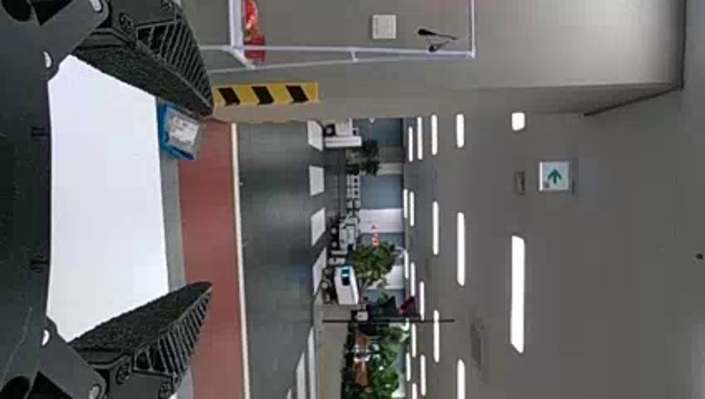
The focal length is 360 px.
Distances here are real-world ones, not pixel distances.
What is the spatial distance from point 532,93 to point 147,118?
211.0 centimetres

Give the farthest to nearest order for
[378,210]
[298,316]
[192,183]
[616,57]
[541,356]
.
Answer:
[378,210] → [298,316] → [541,356] → [192,183] → [616,57]

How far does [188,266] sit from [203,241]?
0.806 ft

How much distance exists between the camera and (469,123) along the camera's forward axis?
18.796 ft

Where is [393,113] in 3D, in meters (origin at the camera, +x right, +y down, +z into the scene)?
(0.282, -0.587, 2.513)

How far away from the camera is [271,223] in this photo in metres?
4.080

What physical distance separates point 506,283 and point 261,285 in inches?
112.39

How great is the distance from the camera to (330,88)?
1.943 meters

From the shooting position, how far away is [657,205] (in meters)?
2.021

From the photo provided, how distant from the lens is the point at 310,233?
6.479 meters

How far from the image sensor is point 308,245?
6.315 meters

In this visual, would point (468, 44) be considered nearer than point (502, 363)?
Yes

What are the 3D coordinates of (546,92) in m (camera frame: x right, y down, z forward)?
(1.070, -0.585, 1.978)

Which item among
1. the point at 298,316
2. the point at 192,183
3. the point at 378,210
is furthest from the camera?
the point at 378,210

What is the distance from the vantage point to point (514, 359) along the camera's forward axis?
13.391 ft

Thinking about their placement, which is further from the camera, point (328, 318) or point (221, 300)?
point (328, 318)

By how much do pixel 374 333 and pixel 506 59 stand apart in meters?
10.934

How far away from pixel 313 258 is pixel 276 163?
9.461ft

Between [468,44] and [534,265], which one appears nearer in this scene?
[468,44]

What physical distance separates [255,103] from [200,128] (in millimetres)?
330

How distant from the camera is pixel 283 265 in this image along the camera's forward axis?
452.8 centimetres

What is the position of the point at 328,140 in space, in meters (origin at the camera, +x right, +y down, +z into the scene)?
(-0.609, -1.442, 9.042)

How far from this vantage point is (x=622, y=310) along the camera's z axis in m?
2.320
